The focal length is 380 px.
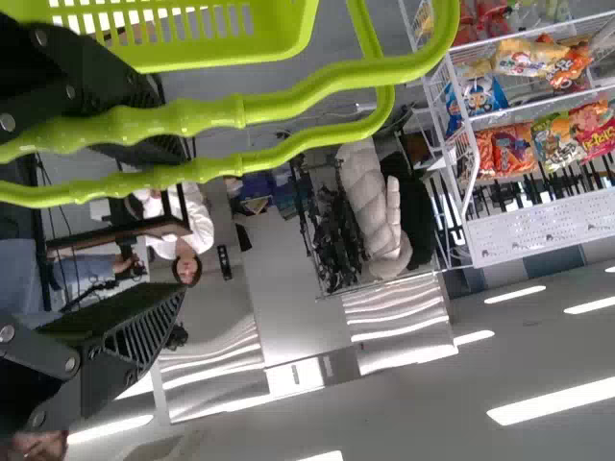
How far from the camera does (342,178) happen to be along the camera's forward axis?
3.388m

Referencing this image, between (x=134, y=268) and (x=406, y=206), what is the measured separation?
100.40 inches

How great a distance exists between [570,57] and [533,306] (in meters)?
5.762

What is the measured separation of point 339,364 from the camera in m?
3.732

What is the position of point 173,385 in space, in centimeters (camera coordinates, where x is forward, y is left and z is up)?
(368.3, 130.9, -156.2)

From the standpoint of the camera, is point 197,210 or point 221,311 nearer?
point 197,210

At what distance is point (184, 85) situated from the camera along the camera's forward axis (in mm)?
2415

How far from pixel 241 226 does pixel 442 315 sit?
8.842ft

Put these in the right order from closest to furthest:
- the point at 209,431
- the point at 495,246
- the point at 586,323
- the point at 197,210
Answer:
the point at 495,246 → the point at 197,210 → the point at 209,431 → the point at 586,323

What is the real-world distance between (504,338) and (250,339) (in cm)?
333.7

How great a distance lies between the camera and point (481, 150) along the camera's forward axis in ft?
4.892

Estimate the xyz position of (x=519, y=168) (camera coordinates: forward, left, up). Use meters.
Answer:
(1.522, -0.863, 0.237)

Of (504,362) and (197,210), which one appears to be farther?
(504,362)

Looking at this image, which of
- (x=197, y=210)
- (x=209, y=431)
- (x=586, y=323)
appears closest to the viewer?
(x=197, y=210)

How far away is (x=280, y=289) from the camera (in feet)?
16.351

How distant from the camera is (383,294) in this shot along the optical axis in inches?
147.53

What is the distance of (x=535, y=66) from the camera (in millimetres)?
1441

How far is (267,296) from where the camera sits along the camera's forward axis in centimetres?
498.9

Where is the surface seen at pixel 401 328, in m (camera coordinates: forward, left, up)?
(3.754, -0.940, -1.019)

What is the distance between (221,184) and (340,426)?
2.591 meters

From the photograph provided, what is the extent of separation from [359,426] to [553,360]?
83.36 inches

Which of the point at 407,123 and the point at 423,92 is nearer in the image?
the point at 423,92

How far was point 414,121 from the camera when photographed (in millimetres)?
3723
